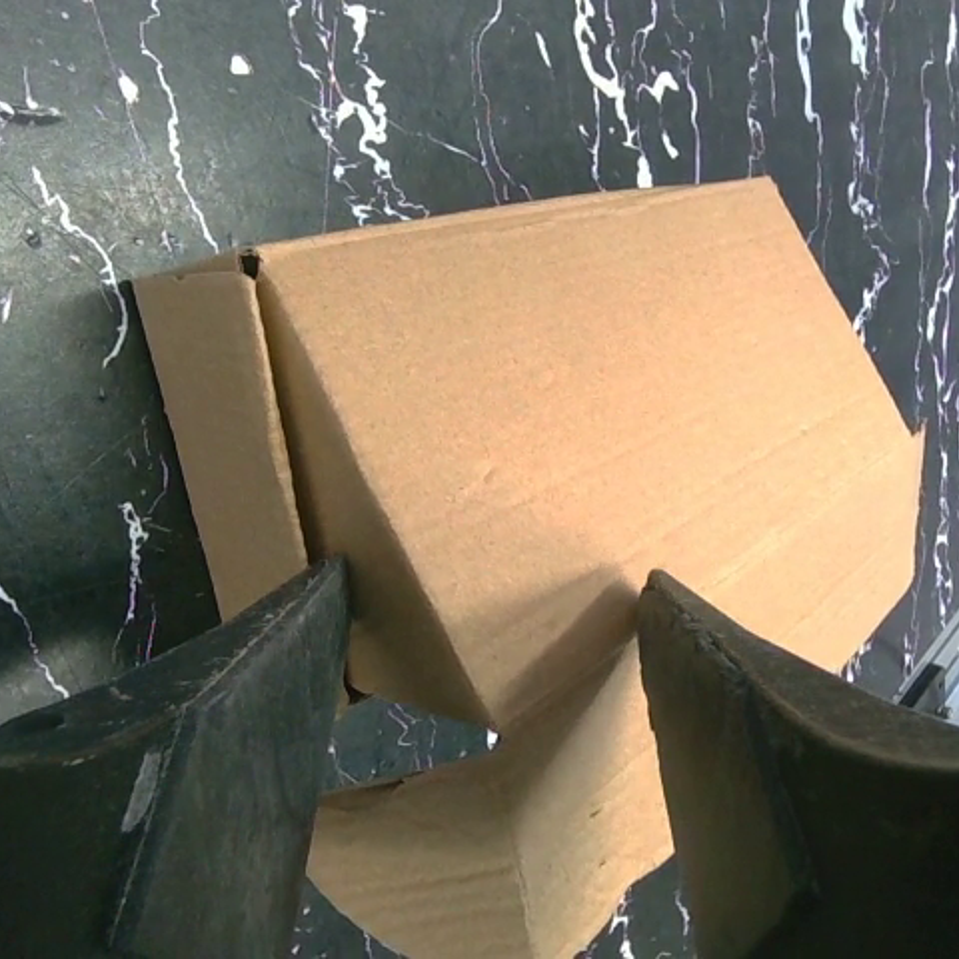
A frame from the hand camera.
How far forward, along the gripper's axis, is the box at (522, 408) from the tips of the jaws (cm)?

2.8 cm.

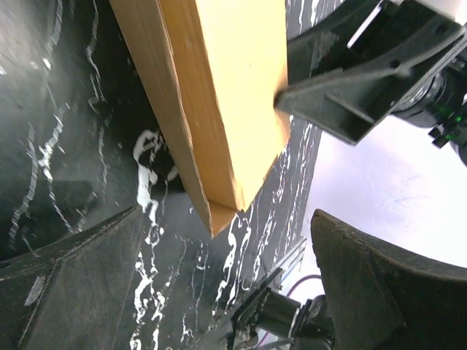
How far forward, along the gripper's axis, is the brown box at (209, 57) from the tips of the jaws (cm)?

3.7 cm.

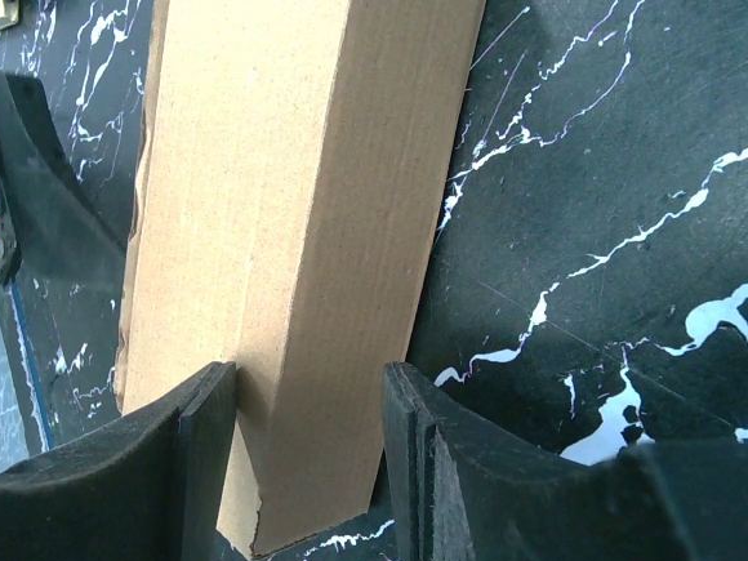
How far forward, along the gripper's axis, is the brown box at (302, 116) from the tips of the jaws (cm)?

3.7 cm.

